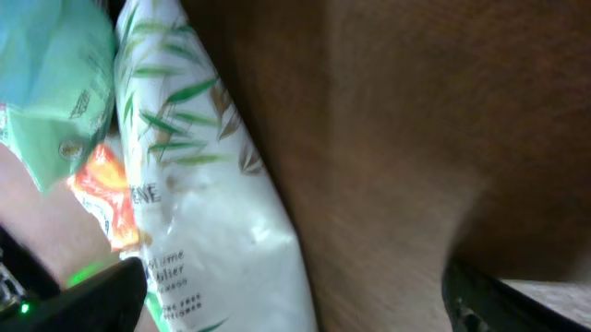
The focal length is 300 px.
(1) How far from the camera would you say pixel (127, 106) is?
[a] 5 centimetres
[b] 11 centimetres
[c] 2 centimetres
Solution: b
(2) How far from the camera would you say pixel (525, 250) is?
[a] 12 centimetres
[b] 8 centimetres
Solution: b
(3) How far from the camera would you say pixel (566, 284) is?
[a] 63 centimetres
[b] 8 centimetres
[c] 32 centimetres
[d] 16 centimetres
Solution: b
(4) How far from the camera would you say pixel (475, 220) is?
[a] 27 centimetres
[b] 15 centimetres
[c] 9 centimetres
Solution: c
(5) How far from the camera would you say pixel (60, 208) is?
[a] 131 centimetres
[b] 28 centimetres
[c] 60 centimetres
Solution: b
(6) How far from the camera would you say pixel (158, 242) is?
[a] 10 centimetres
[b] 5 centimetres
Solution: a
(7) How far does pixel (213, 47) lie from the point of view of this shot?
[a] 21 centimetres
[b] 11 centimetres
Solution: b
